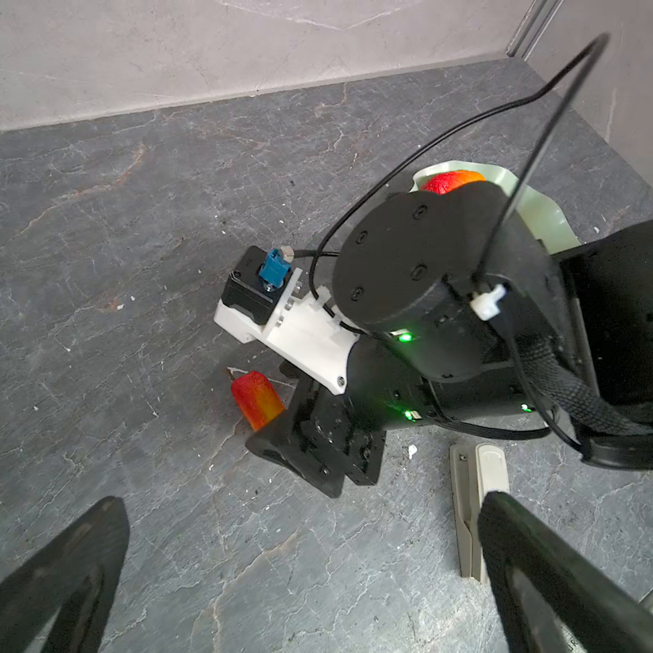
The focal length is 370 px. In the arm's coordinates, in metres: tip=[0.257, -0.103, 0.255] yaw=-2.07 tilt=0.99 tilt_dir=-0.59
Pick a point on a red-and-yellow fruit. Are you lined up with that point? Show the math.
Red-and-yellow fruit: at (257, 399)
Spot straight below the gripper: (263, 536)
Gap right in the picture ≈ -0.011 m
Gap up in the picture ≈ 0.097 m
Picture right, in the arm's axes = (cos(yaw), sin(yaw)) = (cos(-2.07), sin(-2.07)) = (-0.479, -0.878)
Picture up, in the arm's axes = (-sin(yaw), cos(yaw)) = (0.878, -0.479)
Move = gap right × picture right + gap up × picture up = -0.011 × (-0.479, -0.878) + 0.097 × (0.878, -0.479) = (0.090, -0.037) m
Goal = tip + move = (0.257, -0.103) + (0.090, -0.037) = (0.347, -0.140) m
Length of the move = √(0.090² + (-0.037)²) = 0.097 m
Lined up (within 0.02 m)? 0.097 ≥ 0.02, so no
